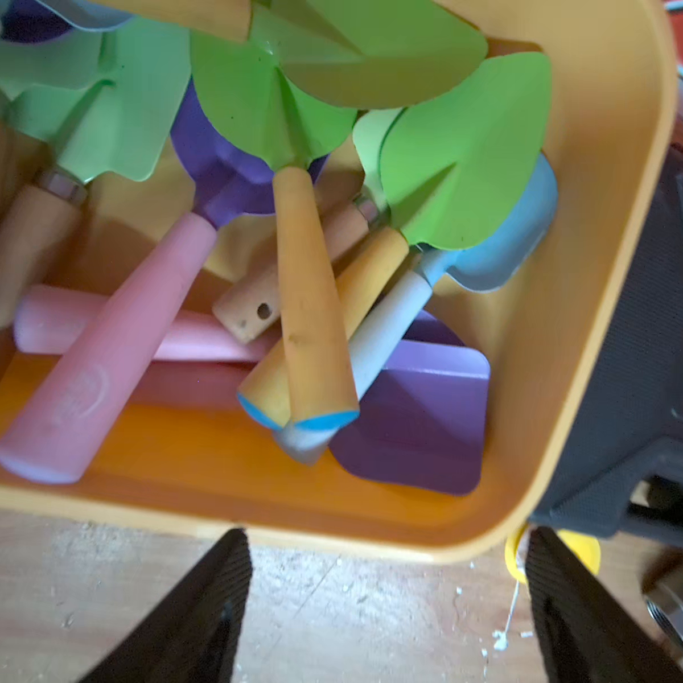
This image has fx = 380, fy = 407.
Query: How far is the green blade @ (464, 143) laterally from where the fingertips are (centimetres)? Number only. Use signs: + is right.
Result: 4.1
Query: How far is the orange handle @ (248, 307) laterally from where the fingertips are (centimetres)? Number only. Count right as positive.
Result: -5.9
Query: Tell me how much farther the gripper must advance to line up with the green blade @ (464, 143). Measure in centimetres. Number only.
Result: 15.7
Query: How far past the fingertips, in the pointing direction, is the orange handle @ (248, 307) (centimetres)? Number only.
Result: 8.8
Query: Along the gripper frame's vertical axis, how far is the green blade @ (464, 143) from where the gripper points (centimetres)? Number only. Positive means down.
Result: -7.9
